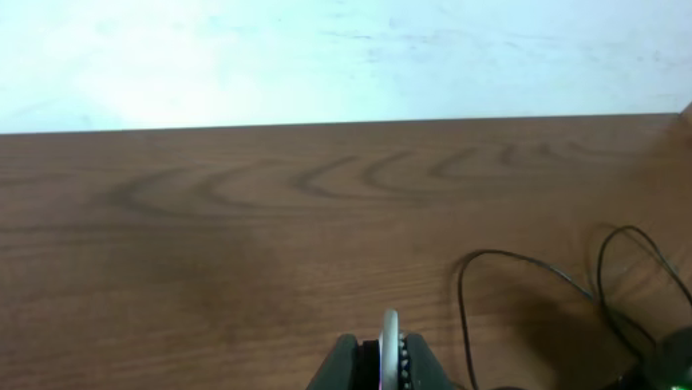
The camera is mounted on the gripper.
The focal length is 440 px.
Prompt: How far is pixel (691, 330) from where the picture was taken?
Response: approximately 289 millimeters

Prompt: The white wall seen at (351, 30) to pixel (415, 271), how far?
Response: approximately 295 millimeters

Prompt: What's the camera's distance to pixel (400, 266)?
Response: approximately 509 millimeters

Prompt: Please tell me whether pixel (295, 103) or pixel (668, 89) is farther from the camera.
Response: pixel (668, 89)

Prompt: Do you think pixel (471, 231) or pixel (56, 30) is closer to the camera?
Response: pixel (56, 30)

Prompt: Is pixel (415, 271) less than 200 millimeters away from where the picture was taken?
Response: nope

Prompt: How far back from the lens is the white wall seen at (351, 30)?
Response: approximately 519 millimeters

